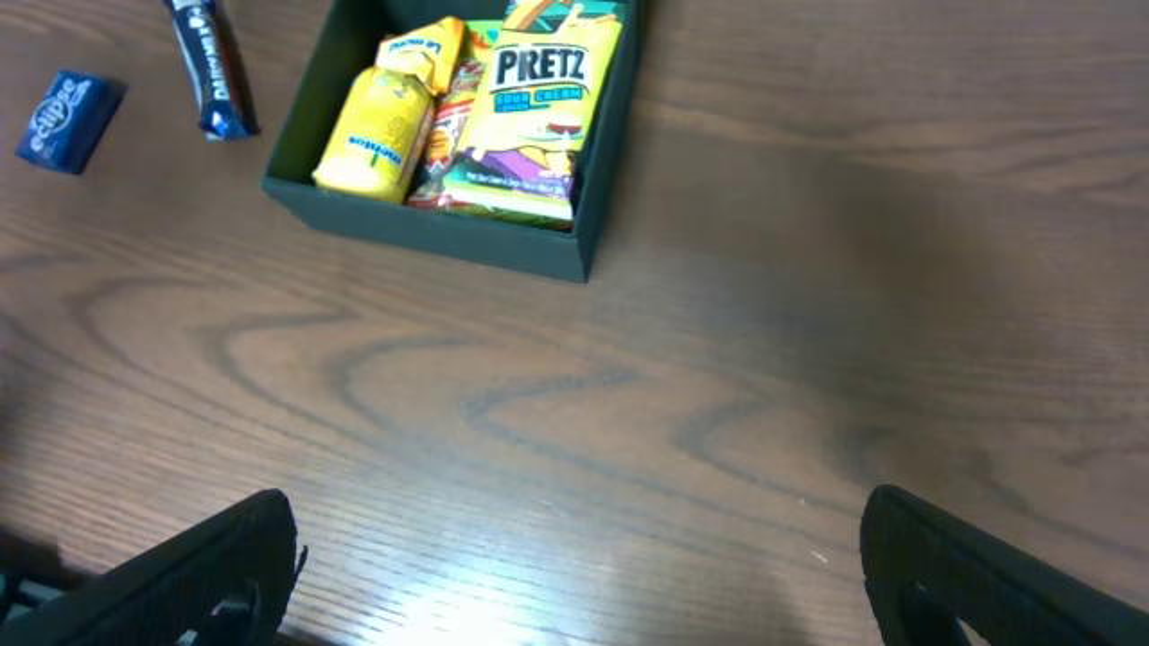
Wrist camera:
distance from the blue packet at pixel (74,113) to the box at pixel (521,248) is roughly 37 centimeters
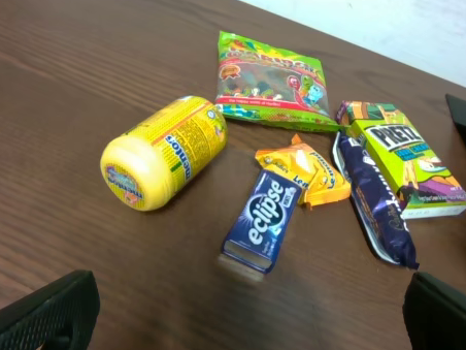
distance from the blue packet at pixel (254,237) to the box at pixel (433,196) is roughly 18 centimeters
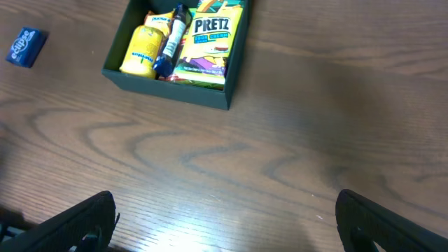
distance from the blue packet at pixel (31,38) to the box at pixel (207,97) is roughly 38 centimeters
